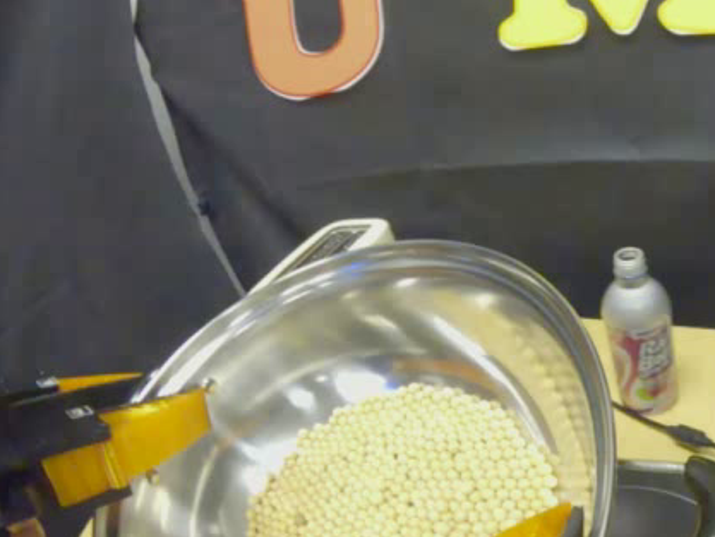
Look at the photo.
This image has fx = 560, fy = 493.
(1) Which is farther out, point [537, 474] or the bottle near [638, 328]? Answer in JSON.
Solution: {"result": "bottle near [638, 328]"}
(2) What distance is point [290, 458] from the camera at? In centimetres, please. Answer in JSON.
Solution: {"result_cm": 30.2}
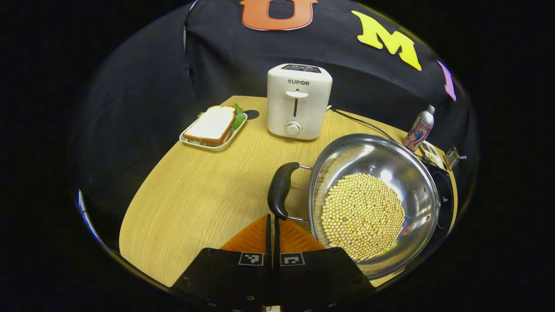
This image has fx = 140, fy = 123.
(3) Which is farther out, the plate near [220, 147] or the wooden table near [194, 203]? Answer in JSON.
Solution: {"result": "plate"}
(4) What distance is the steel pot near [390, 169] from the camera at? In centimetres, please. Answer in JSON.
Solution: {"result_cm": 20.9}
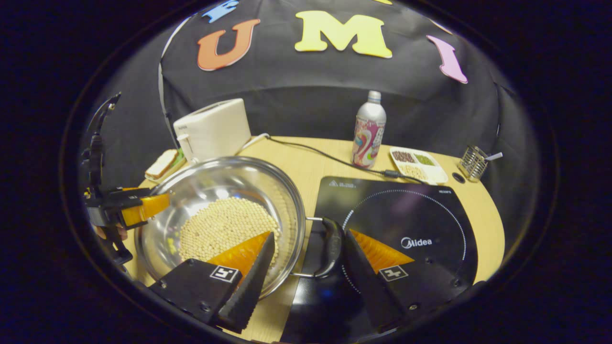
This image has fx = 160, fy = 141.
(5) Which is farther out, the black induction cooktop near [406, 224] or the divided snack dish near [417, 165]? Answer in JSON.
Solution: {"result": "divided snack dish"}
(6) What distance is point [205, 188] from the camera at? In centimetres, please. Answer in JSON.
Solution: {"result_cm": 23.0}
